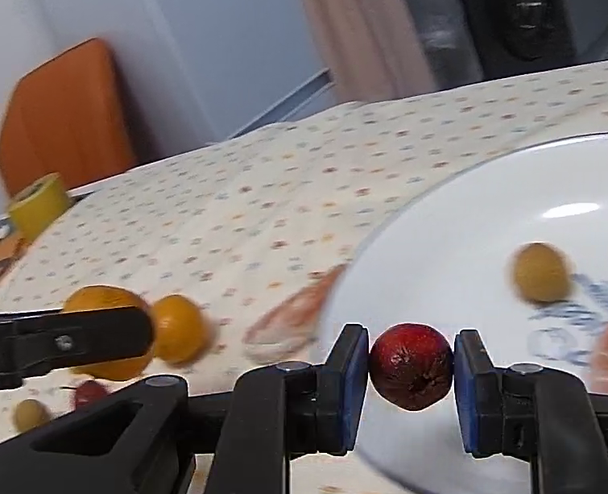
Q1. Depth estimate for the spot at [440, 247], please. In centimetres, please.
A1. approximately 28.8 cm

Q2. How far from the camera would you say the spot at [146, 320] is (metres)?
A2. approximately 0.223 m

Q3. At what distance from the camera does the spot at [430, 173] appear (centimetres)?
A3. approximately 40.0 cm

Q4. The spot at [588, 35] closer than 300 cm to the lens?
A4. yes

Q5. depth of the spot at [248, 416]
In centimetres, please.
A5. approximately 8.6 cm

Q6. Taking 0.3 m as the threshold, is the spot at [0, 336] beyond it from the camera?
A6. no

